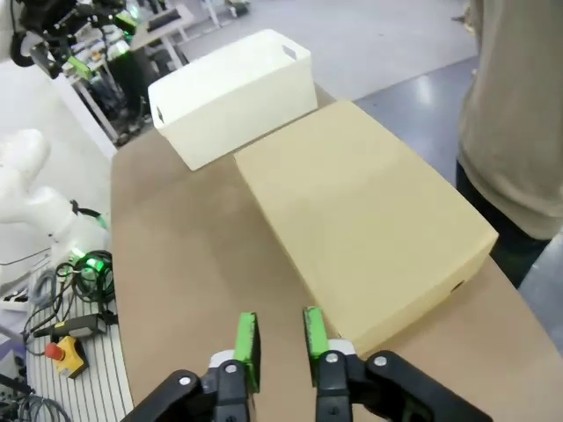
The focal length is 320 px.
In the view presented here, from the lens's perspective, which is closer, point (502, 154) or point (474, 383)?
point (474, 383)

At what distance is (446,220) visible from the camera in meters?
0.335

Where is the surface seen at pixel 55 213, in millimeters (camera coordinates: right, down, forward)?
(-570, -12, 668)

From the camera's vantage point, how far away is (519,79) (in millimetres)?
360

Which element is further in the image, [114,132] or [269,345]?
[114,132]

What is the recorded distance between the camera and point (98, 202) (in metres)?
1.804

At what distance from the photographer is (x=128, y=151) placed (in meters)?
0.839

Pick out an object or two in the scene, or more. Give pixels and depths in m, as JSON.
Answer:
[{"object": "box", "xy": [361, 219], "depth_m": 0.368}]

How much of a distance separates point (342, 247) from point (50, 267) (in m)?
0.963

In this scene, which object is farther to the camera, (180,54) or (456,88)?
(180,54)

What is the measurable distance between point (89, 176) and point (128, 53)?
1456 millimetres

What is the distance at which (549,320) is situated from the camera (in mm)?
986

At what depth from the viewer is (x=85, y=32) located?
0.327 m

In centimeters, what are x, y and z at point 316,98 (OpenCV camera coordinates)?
(8.4, -28.6, 72.9)

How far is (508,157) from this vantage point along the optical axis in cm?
46.9

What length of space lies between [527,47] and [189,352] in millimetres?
686

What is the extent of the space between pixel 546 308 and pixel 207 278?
141.9cm

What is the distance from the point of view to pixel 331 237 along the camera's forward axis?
0.365 m
